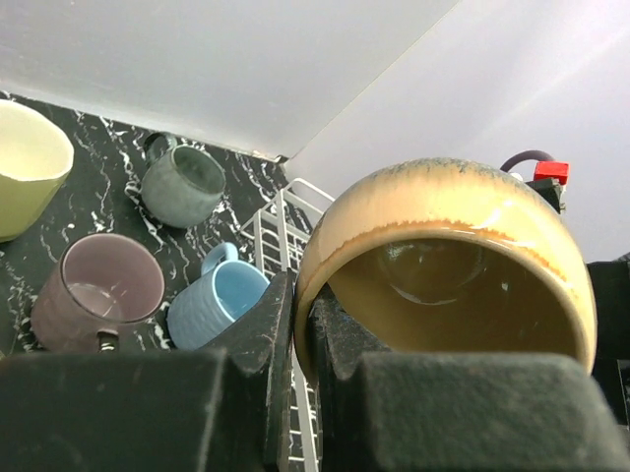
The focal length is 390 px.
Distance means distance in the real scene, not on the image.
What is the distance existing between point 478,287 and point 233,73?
1.917 ft

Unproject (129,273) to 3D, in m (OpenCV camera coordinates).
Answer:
(-0.169, 0.033, 0.364)

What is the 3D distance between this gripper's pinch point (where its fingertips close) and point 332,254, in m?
0.04

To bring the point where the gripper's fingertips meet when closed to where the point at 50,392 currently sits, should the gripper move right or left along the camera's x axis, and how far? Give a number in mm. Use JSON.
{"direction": "left", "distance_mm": 20}

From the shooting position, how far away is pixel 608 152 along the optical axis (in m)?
0.57

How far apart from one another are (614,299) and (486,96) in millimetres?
573

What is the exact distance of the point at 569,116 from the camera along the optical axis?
59.8cm

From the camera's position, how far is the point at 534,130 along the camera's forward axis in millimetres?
628

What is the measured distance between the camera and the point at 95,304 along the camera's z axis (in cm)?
37.3

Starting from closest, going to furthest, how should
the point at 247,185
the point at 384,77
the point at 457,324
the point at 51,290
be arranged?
the point at 457,324 → the point at 51,290 → the point at 247,185 → the point at 384,77

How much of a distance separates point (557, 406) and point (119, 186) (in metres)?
0.55

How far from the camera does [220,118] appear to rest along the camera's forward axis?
2.310 feet

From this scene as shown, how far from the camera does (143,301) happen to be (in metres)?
0.35

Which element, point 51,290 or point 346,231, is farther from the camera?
point 51,290

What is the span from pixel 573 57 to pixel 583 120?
0.338ft

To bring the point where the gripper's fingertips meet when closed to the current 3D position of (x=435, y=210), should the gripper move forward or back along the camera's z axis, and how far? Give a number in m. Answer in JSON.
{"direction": "back", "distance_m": 0.045}

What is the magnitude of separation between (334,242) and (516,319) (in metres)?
0.08

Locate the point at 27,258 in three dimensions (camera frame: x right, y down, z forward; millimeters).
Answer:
(-269, 19, 366)

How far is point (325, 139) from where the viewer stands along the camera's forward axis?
87.2 centimetres

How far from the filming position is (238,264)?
0.45 meters

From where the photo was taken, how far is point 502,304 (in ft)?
0.51

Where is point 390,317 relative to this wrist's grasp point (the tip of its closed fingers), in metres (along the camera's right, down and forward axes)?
(0.038, 0.016, 0.023)

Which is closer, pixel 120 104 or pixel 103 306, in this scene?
pixel 103 306

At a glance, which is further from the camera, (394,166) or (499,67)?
(499,67)

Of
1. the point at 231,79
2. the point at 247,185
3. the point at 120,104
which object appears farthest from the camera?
the point at 247,185

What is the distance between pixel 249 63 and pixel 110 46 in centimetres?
21.1

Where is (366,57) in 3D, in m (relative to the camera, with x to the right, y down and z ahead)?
(0.113, -0.349, 0.740)
